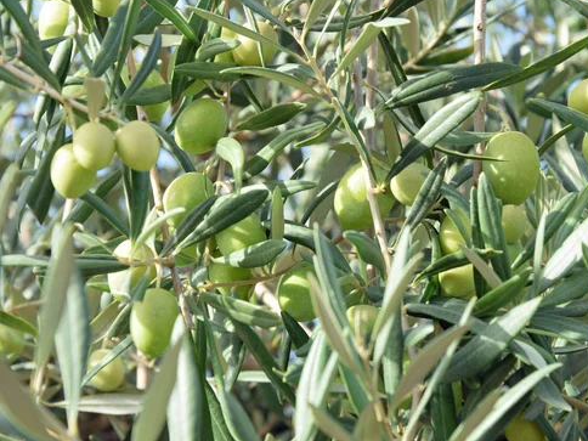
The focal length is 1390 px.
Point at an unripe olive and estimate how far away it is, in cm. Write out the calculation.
Location: (513, 167)
Edges: (509, 131), (515, 203)
Apparent span = sqrt((515 - 509)^2 + (203 - 131)^2) = 72 px
Real span: about 2.4 cm
Depth = focal length * real span / apparent span = 1390 * 2.4 / 72 = 46.3 cm
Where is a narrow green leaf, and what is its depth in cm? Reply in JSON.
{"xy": [584, 11], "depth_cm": 49.9}
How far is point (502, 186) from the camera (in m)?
0.46
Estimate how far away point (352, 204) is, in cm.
46.9
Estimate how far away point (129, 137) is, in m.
0.41
